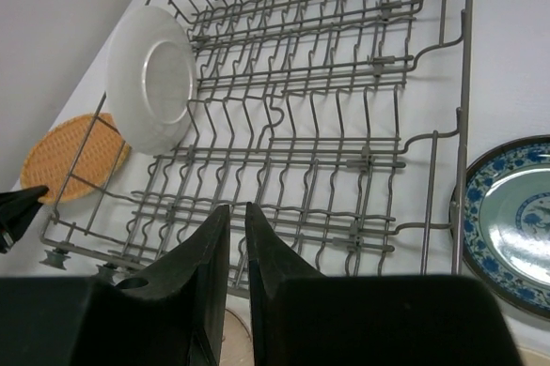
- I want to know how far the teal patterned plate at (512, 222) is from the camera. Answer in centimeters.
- about 29.9 centimetres
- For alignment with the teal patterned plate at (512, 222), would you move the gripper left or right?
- right
